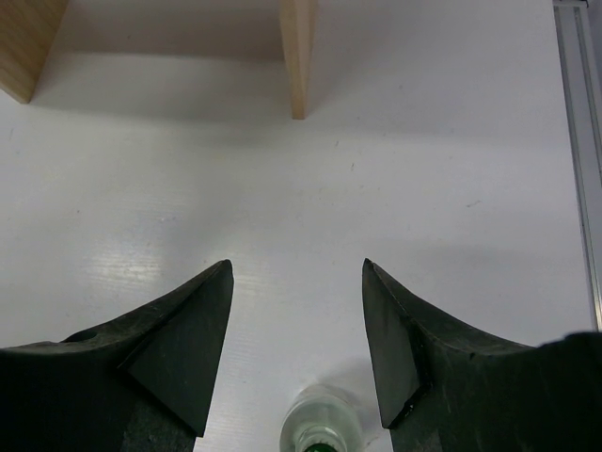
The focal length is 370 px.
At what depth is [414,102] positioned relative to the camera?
0.481 m

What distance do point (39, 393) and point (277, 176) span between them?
415 millimetres

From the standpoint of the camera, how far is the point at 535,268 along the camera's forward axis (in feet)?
1.344

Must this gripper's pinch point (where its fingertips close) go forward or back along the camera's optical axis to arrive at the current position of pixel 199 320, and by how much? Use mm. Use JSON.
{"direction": "back", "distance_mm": 42}

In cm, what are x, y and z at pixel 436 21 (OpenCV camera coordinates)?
(18.2, -28.8, 52.0)

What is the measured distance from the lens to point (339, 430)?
246 mm

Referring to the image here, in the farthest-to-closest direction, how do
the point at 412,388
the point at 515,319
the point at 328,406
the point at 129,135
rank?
the point at 129,135
the point at 515,319
the point at 328,406
the point at 412,388

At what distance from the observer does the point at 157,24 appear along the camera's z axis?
1.770 ft

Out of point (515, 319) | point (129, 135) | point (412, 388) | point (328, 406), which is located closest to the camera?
point (412, 388)

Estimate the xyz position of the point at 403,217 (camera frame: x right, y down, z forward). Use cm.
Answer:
(11.2, -0.7, 43.4)

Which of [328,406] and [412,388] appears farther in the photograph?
[328,406]

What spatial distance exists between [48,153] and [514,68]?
24.79 inches

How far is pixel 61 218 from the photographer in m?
0.453

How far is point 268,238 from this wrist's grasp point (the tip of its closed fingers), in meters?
0.287

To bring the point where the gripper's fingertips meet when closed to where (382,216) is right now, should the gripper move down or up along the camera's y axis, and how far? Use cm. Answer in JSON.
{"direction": "up", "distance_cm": 2.8}

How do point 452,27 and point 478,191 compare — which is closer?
point 478,191

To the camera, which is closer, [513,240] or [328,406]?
[328,406]

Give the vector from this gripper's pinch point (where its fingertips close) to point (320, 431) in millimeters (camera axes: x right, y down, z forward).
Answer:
(13, 118, 92)

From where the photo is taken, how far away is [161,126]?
0.486 m

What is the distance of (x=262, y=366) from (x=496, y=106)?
428mm

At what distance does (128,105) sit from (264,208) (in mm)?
245

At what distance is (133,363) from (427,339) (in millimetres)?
57

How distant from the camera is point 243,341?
39.9 cm

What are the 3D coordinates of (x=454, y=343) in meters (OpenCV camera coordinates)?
(0.028, 0.023, 0.070)

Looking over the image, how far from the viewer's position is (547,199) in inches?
17.08

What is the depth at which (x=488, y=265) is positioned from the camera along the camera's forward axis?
413 mm
